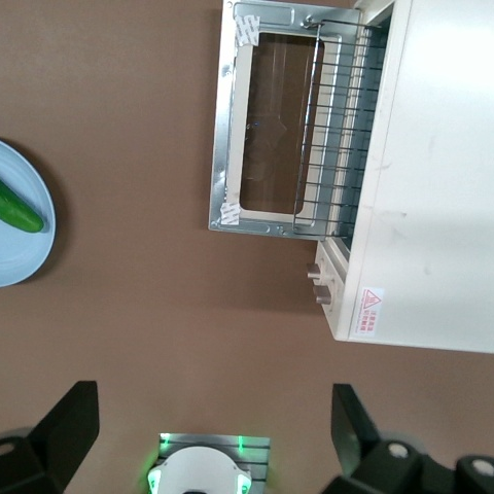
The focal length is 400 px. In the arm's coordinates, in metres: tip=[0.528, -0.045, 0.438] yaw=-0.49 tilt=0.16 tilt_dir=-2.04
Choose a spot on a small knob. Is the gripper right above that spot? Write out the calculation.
Small knob: pixel (323, 297)
Spot straight below the gripper: (240, 200)
Gap right in the image ~ 0.095 m
Gap up in the image ~ -0.091 m
Image right, in the arm's axes = (cos(yaw), sin(yaw)) = (cos(-0.49), sin(-0.49)) = (0.882, -0.471)
Image up, in the arm's axes = (-sin(yaw), cos(yaw)) = (0.471, 0.882)
Move = gap right * image right + gap up * image up = 0.095 * (0.882, -0.471) + (-0.091) * (0.471, 0.882) = (0.041, -0.125) m
New position = tip + move = (0.528, -0.045) + (0.041, -0.125) = (0.569, -0.170) m
Distance to move = sqrt(0.041**2 + (-0.125)**2) = 0.132 m
Lined up (within 0.02 m)? 0.132 >= 0.02, so no
